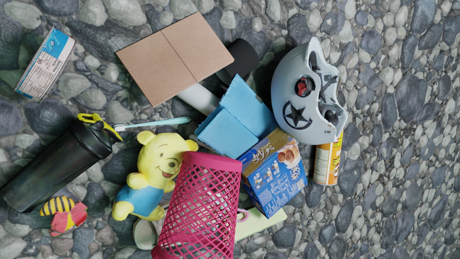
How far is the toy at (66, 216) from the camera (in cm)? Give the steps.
Edge pixels: (50, 225), (87, 207)
Real size parallel to the image plane ≈ 8.3 cm
Apparent size = √((87 - 50)² + (225 - 207)²) = 41 px
Focal length ≈ 330 px
Distance = focal length × real size / apparent size = 330 × 8.3 / 41 = 66.8 cm
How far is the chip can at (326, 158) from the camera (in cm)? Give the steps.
Edge pixels: (342, 130), (335, 184)
Real size parallel to the image plane ≈ 16.5 cm
Apparent size = √((342 - 335)² + (184 - 130)²) = 54 px
Distance = focal length × real size / apparent size = 330 × 16.5 / 54 = 100.8 cm
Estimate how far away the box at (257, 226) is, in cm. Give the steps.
Edge pixels: (234, 236), (286, 213)
Real size parallel to the image plane ≈ 16.1 cm
Apparent size = √((286 - 234)² + (236 - 213)²) = 57 px
Distance = focal length × real size / apparent size = 330 × 16.1 / 57 = 93.2 cm
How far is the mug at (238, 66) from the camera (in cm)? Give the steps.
Edge pixels: (250, 44), (223, 82)
Real size parallel to the image plane ≈ 11.4 cm
Apparent size = √((250 - 223)² + (82 - 44)²) = 47 px
Distance = focal length × real size / apparent size = 330 × 11.4 / 47 = 80.0 cm
